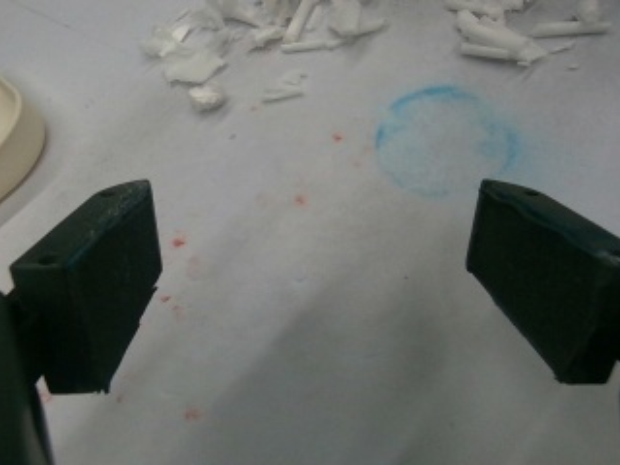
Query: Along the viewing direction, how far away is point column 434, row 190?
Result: Maybe 13.7 cm.
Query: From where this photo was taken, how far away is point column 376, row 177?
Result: Its depth is about 14.4 cm.
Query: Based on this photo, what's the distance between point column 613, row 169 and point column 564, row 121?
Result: I get 2.2 cm.
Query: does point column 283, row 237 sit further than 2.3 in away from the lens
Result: yes
